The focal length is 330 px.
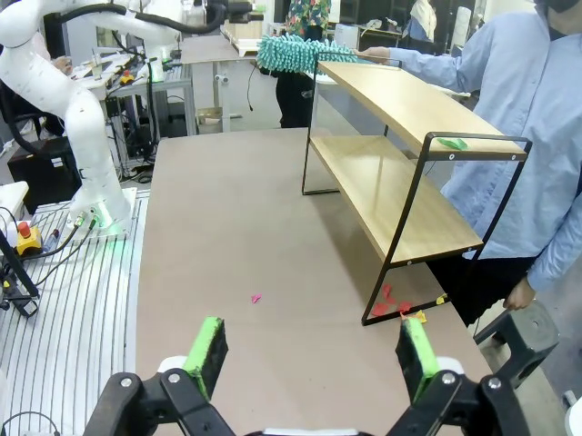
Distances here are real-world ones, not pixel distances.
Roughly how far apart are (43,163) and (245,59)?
1523 mm

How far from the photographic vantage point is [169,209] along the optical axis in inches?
30.17

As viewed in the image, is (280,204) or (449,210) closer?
(449,210)

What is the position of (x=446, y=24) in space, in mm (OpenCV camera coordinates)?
(2781, -3579, 4575)

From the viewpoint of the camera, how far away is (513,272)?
2.195ft

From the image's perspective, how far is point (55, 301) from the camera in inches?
26.82

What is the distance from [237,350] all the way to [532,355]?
1114 millimetres

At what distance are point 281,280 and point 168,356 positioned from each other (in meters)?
0.255

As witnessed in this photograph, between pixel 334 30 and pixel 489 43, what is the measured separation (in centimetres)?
447.6

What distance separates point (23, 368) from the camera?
0.524 meters

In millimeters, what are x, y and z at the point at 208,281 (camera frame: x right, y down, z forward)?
(-156, 107, 609)

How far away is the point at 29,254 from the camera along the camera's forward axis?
75.7 cm

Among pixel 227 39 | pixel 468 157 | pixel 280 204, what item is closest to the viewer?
pixel 468 157

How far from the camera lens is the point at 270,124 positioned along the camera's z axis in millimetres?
3038

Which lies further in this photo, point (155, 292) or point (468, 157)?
point (155, 292)

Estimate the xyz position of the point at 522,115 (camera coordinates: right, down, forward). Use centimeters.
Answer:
(46.3, -21.9, 51.2)

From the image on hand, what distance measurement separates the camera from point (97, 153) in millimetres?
749

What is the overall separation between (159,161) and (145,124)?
67.21 inches

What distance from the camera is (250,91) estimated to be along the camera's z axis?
373.6 cm

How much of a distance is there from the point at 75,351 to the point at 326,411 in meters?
0.563

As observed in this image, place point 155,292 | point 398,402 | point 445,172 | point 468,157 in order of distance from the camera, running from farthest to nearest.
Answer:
1. point 445,172
2. point 155,292
3. point 398,402
4. point 468,157

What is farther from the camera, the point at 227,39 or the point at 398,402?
the point at 227,39

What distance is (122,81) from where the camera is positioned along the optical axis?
75.16 inches
